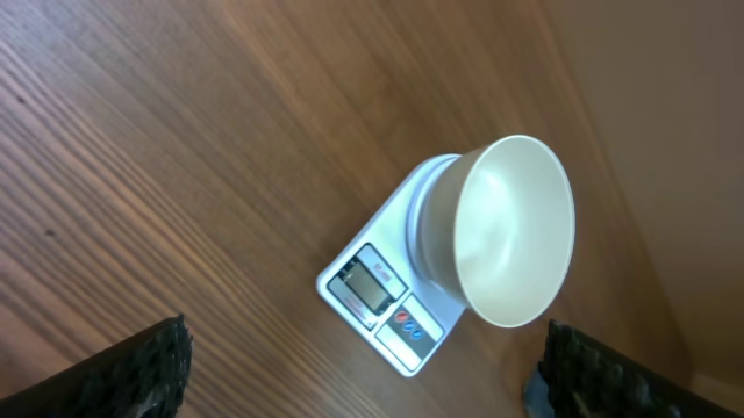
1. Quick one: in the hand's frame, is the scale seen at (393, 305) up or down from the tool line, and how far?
You'd move 17 centimeters down.
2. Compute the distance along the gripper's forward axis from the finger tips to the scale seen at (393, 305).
21 centimeters more.
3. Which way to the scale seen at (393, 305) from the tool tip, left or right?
The scale seen at (393, 305)? right.
